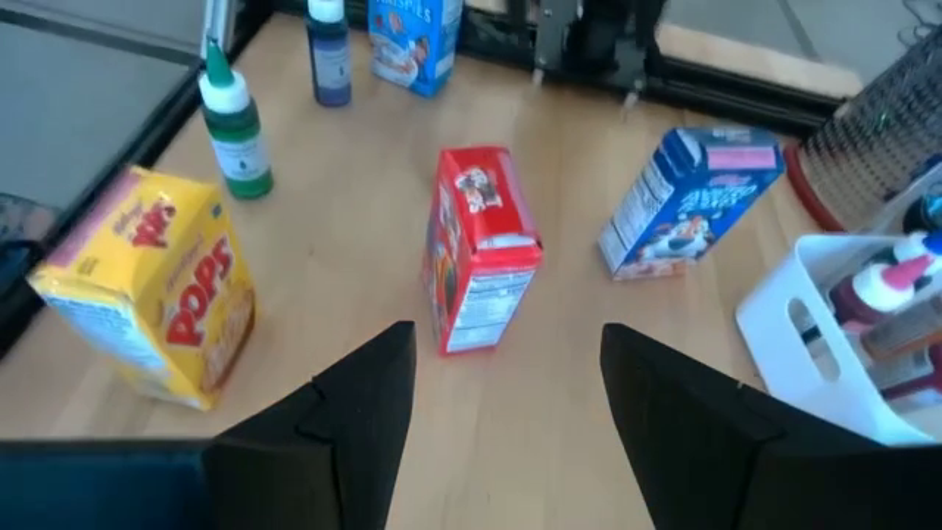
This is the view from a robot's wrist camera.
Prompt: How far must I push the gripper forward so the fingertips line up with the red box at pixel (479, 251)? Measure in cm. Format: JSON
Response: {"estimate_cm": 12.0}

